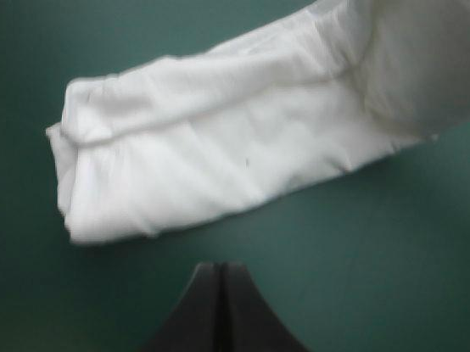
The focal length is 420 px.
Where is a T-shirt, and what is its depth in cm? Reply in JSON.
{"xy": [223, 162], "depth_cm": 30.9}
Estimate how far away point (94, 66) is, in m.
0.33
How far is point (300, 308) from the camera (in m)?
0.30
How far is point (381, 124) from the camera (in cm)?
31.1
